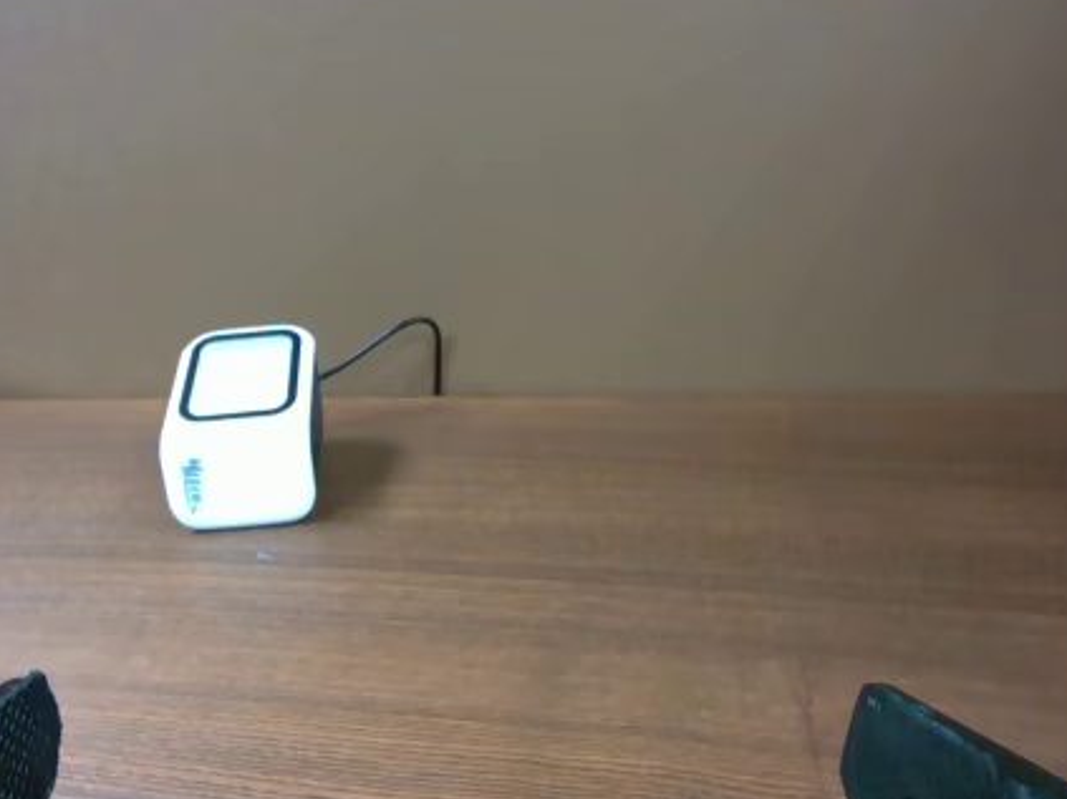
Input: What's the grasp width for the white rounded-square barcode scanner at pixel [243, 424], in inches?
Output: 3.6 inches.
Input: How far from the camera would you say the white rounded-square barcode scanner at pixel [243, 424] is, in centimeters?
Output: 48.3 centimeters.
